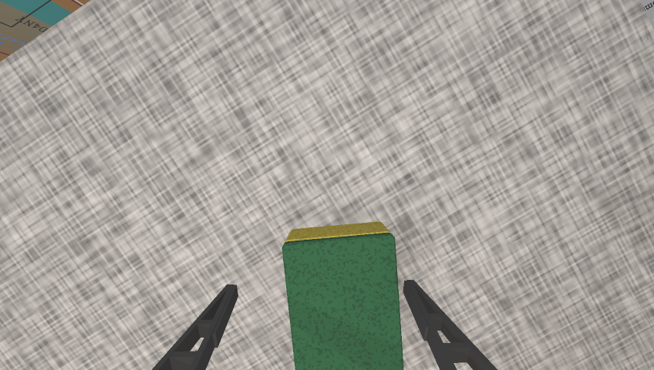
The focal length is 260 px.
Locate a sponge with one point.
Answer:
(343, 297)

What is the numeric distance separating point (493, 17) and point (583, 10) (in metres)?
0.06

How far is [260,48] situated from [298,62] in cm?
2.9

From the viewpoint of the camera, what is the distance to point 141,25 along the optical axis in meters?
0.19

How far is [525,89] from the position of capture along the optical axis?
0.626ft

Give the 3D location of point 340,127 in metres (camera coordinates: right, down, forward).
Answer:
(0.010, -0.043, 0.193)

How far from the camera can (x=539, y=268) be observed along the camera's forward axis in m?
0.20

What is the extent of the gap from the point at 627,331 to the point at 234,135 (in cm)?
34.7

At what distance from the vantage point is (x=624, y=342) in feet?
0.69

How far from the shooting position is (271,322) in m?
0.21

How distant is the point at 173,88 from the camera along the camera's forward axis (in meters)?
0.19

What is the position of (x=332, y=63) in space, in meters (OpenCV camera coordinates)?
(0.004, -0.088, 0.189)

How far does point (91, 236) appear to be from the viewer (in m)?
0.20

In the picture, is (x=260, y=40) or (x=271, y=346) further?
(x=271, y=346)

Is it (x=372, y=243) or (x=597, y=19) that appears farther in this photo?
(x=597, y=19)

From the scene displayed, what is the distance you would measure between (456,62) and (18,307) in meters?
0.39

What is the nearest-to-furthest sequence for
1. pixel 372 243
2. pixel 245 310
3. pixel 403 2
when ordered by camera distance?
pixel 372 243, pixel 403 2, pixel 245 310

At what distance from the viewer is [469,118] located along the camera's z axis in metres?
0.19
